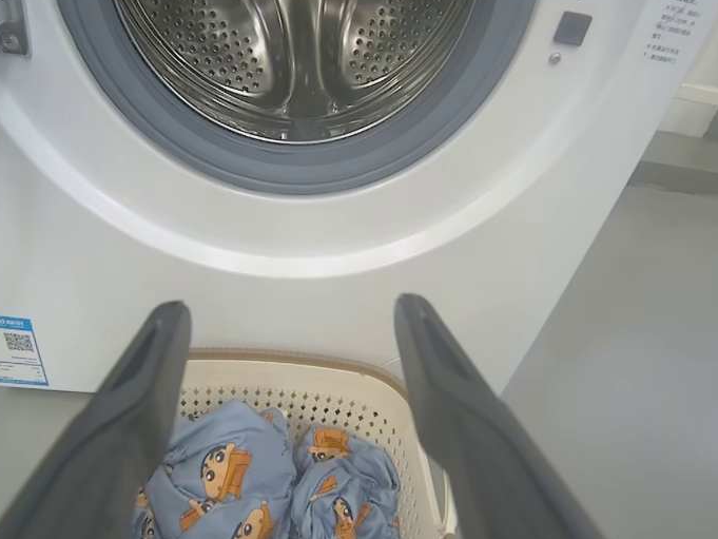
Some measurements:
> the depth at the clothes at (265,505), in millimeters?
roughly 445 millimeters
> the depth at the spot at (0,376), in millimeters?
roughly 516 millimeters
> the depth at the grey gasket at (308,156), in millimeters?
roughly 428 millimeters
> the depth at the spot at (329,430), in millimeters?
roughly 539 millimeters
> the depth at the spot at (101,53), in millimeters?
roughly 340 millimeters
